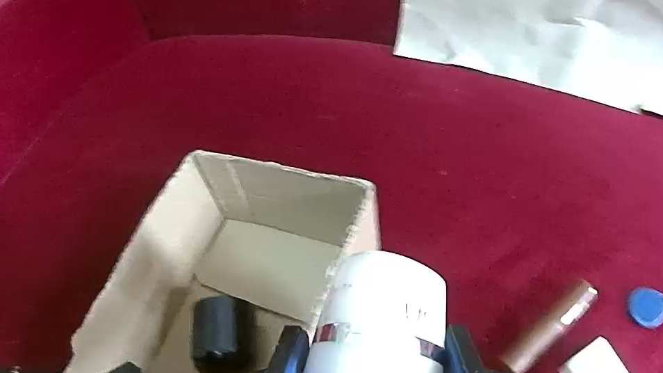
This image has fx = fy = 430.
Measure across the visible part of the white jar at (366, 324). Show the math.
Real size ≈ 3.2 cm
Edges: (321, 316), (443, 338)
Apparent size = √((443 - 321)² + (338 - 316)²) = 124 px
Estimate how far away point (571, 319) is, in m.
0.228
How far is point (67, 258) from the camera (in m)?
0.286
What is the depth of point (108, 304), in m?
0.189
